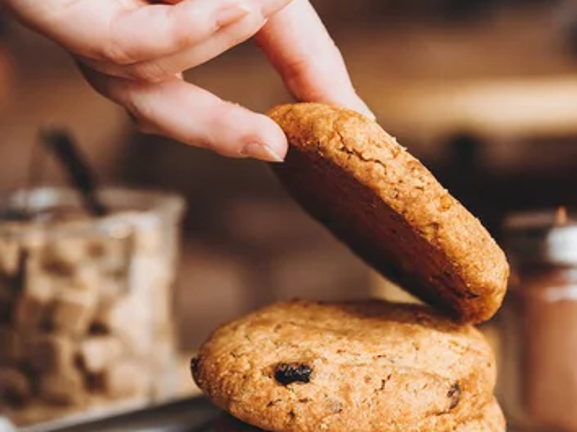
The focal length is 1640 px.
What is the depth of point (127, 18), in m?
0.429
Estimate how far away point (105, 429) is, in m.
0.518
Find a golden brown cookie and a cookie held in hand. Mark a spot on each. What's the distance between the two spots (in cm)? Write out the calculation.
Golden brown cookie: at (346, 370), depth ≈ 42.3 cm
Cookie held in hand: at (390, 209), depth ≈ 41.9 cm
Offset in the image plane ≈ 4.3 cm
Depth offset = 42.3 − 41.9 = 0.4 cm
Total distance = √(offset in the image plane² + depth offset²) = √(4.3² + 0.4²) = 4.3 cm
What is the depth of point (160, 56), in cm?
43.3
